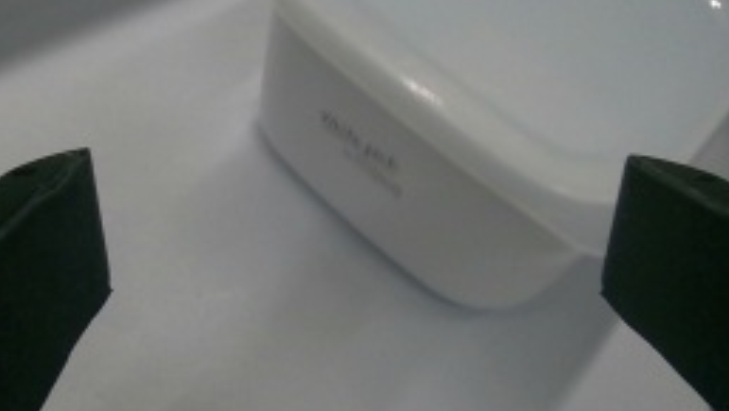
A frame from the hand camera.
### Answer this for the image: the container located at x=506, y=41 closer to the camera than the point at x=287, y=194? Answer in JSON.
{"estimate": true}

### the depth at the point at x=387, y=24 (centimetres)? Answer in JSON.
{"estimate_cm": 14.3}

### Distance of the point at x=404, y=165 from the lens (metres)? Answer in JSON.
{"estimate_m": 0.153}

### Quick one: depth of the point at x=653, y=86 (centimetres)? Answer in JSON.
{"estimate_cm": 15.8}

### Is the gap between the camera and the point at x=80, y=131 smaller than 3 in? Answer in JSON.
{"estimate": false}

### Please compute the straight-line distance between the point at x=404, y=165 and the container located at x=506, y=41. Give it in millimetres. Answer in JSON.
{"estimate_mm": 39}

